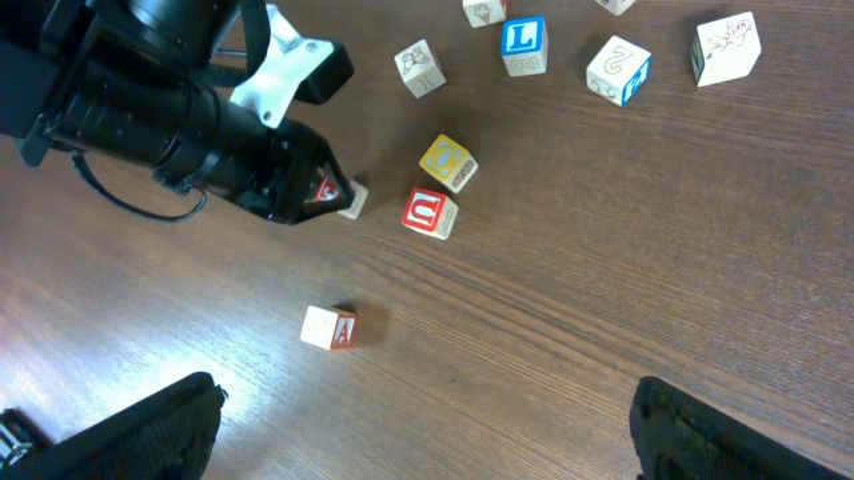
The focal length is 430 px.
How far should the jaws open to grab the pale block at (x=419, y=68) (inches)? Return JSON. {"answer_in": 1.2}
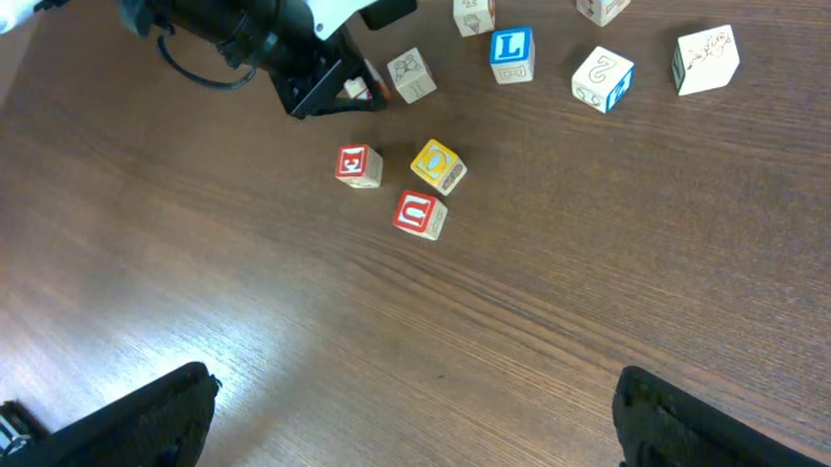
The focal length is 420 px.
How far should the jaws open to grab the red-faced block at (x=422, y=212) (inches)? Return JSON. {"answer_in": 1.5}
